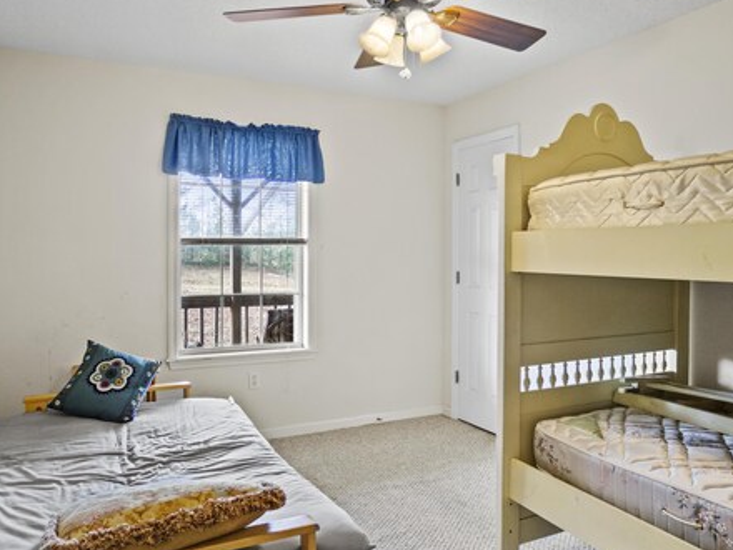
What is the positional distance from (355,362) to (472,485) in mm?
1389

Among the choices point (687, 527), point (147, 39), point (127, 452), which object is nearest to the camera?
point (687, 527)

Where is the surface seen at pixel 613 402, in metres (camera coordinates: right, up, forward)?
(1.05, -0.54, 2.42)

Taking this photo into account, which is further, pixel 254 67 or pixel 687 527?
pixel 254 67

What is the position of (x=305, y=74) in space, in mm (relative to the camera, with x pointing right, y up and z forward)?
(-391, 1291, 3687)

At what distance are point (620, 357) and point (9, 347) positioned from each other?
3244 millimetres

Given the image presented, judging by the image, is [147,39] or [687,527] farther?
[147,39]

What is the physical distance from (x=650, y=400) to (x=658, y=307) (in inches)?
20.8

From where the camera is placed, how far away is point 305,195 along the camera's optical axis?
405 cm

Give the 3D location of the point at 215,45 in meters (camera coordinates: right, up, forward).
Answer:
(-0.84, 1.27, 3.20)

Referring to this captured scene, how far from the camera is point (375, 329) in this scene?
4.29m

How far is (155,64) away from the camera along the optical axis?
3521 mm

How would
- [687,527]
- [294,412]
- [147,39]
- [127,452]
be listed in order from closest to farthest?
[687,527]
[127,452]
[147,39]
[294,412]

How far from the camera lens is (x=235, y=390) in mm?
3829

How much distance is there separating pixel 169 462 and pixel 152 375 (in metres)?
0.85

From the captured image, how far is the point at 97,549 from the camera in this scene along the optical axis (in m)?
1.37

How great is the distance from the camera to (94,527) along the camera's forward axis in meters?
1.41

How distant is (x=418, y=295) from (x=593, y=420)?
2336mm

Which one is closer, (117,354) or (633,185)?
(633,185)

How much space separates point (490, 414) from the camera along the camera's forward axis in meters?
4.02

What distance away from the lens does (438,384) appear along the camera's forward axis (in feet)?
14.9

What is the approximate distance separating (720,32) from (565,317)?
5.12 ft

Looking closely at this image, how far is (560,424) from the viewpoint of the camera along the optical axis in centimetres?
215
